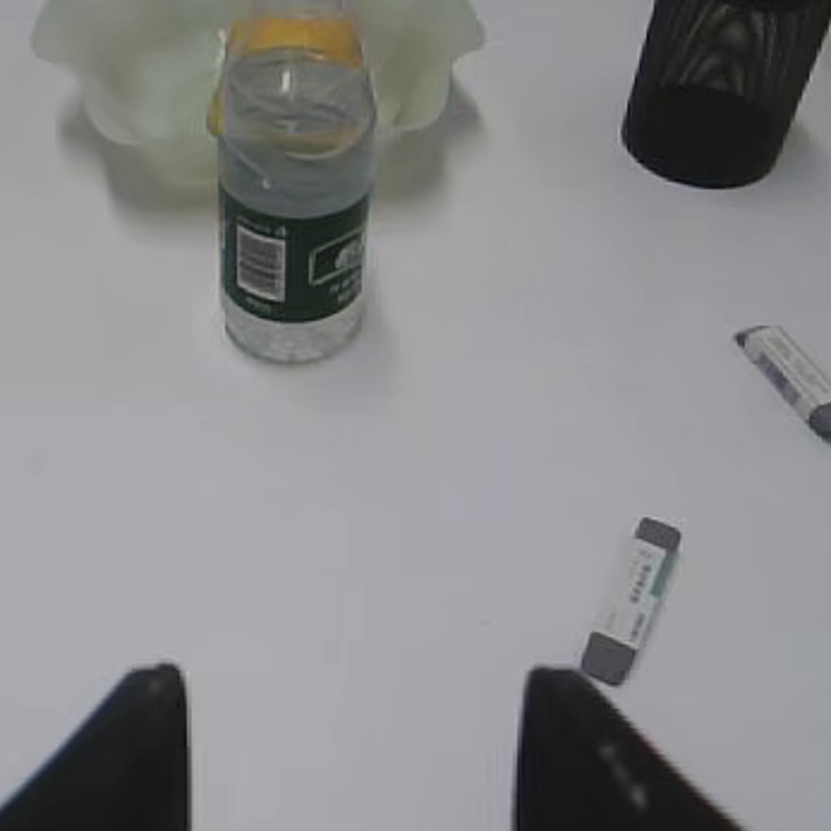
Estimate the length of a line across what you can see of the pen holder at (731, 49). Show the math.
Actual size ≈ 7.5 cm
Edges: (647, 28), (812, 69)
Size in the image = sqrt((812 - 647)^2 + (69 - 28)^2) = 170 px
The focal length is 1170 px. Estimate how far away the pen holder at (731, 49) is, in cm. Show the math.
Distance = focal length * actual size / size in the image = 1170 * 7.5 / 170 = 51.6 cm
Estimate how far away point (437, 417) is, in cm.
46.5
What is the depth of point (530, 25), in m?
0.662
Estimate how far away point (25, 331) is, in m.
0.489
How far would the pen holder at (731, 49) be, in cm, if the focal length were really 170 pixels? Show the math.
Distance = focal length * actual size / size in the image = 170 * 7.5 / 170 = 7.5 cm
